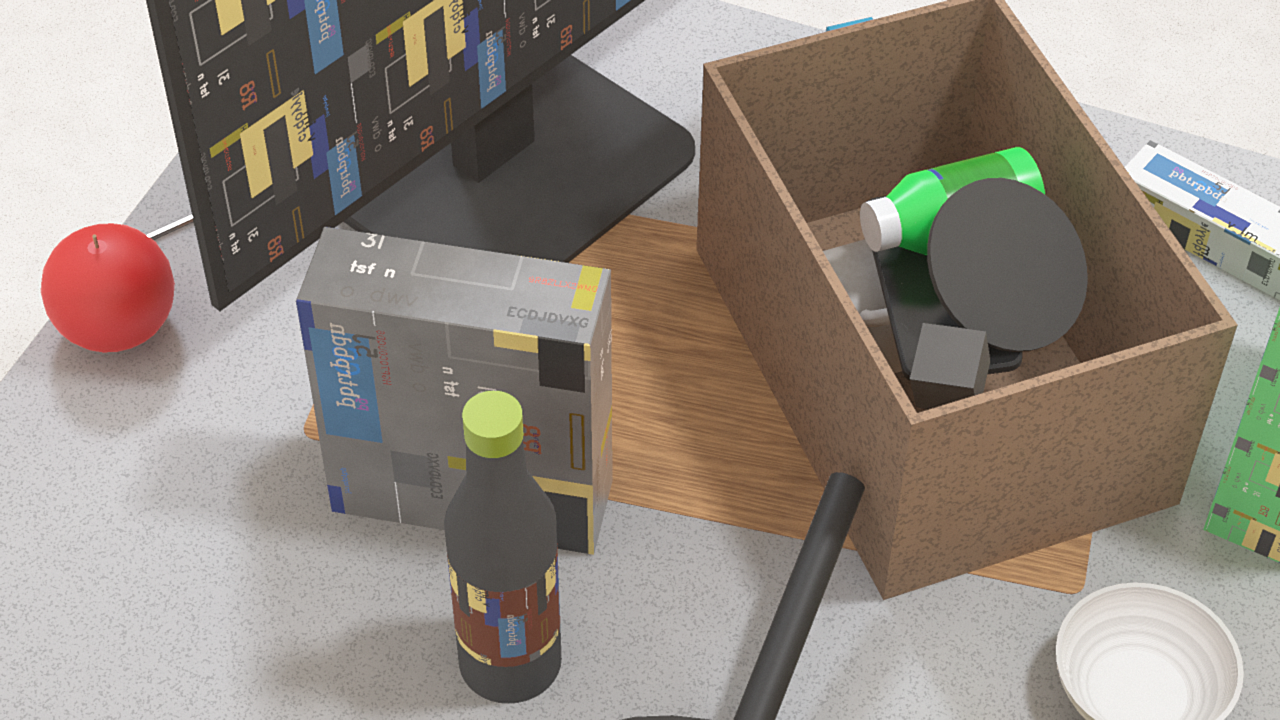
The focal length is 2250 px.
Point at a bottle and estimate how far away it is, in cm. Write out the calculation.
Position in the image: (502, 560)
Opposite edges: (447, 551), (556, 543)
Size in pixels = sqrt((556 - 447)**2 + (551 - 543)**2) = 109 px
True size ~ 5.8 cm
Distance from the camera = focal length * true size / size in pixels = 2250 * 5.8 / 109 = 119.7 cm
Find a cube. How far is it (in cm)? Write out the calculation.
Position in the image: (948, 365)
Opposite edges: (945, 404), (955, 327)
Size in pixels = sqrt((955 - 945)**2 + (404 - 327)**2) = 78 px
True size ~ 4.4 cm
Distance from the camera = focal length * true size / size in pixels = 2250 * 4.4 / 78 = 126.9 cm
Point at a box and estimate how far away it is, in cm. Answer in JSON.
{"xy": [444, 349], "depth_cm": 123.3}
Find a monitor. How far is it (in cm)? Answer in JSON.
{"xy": [383, 105], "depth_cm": 139.0}
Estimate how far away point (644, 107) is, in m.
1.589
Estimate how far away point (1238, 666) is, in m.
1.269
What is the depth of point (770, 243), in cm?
135.6
